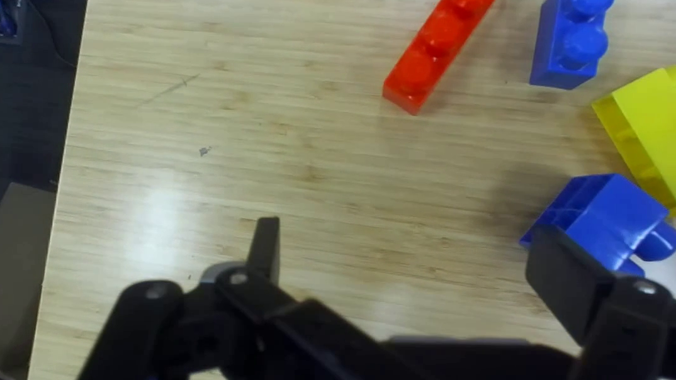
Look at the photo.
<question>Along the viewing direction, how far away is the larger two-layer blue brick at 614,216? A rough figure will do.</question>
<answer>The larger two-layer blue brick at 614,216 sits about 28 cm away.</answer>
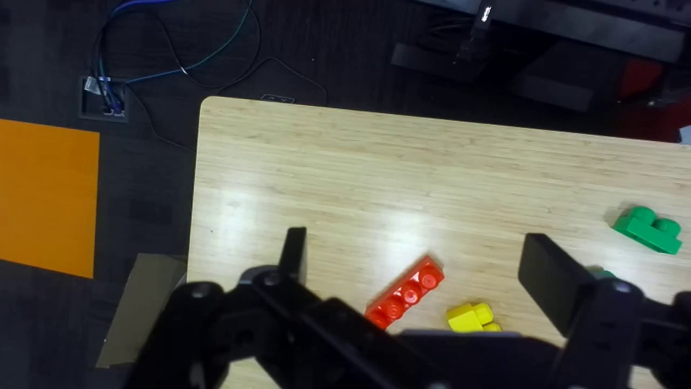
<question>Along the viewing direction, how far away is the point at 182,210? A rough figure will do.</question>
<answer>The point at 182,210 sits about 152 cm away.</answer>
